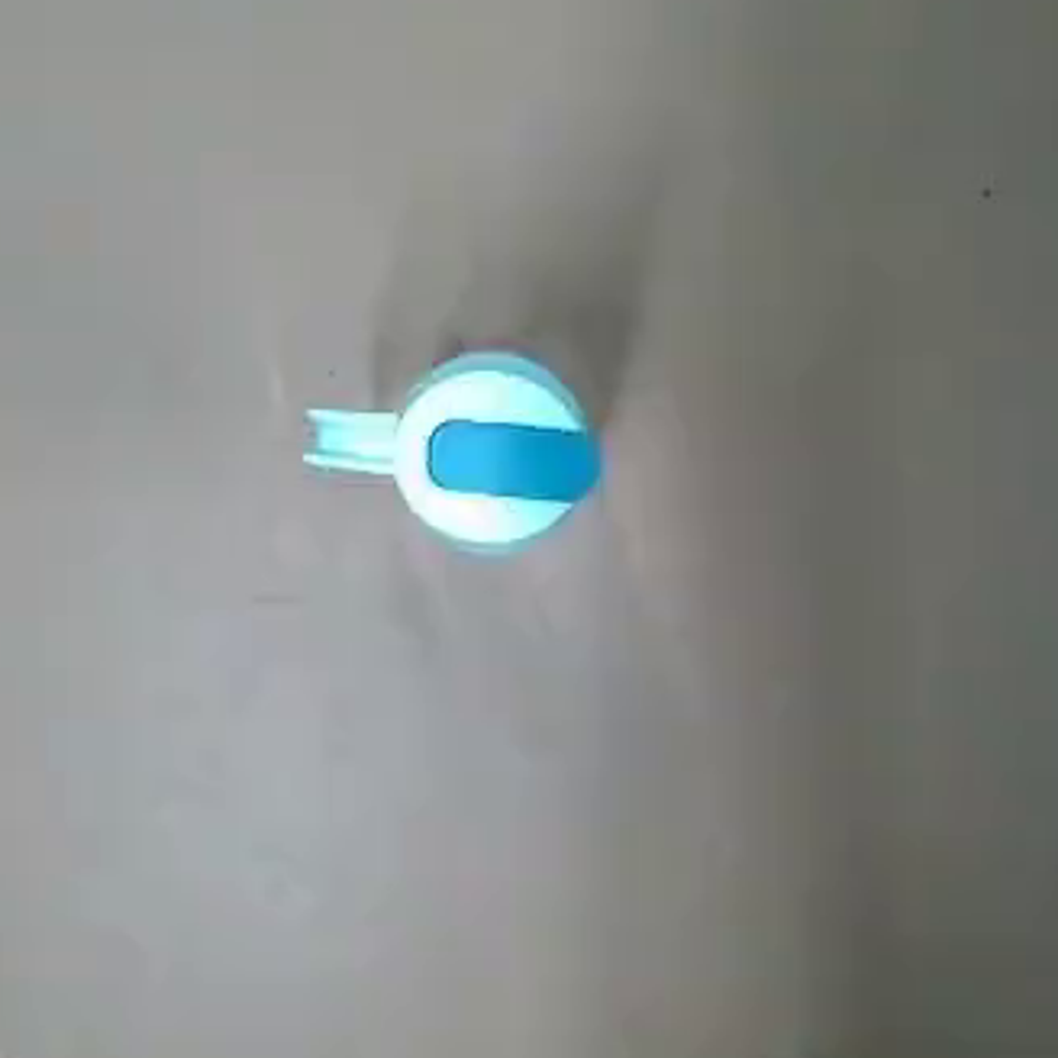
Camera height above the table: 58.9 cm
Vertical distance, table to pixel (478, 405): 19.0 cm
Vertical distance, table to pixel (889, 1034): 0.0 cm
